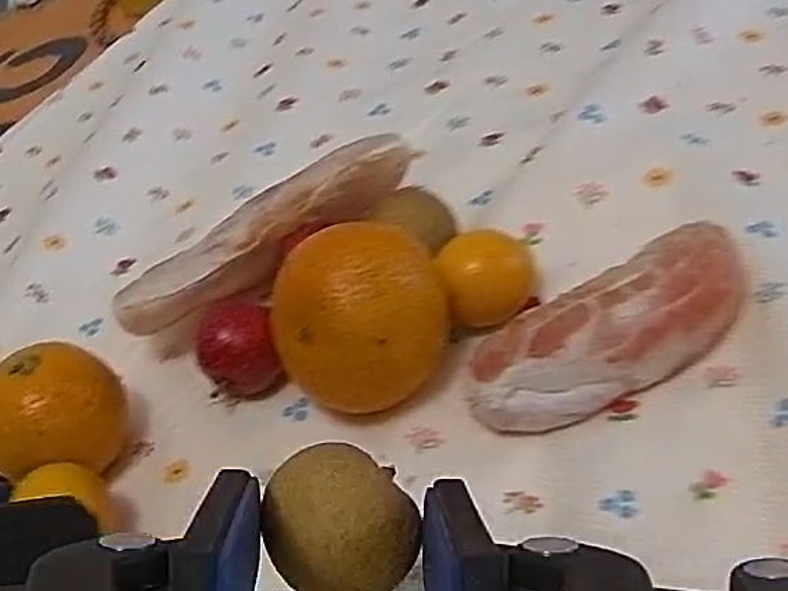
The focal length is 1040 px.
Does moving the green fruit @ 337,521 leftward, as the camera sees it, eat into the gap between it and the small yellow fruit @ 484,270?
No
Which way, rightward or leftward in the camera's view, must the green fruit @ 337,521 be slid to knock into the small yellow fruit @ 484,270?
Rightward
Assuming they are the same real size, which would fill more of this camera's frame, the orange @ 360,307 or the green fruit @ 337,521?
The green fruit
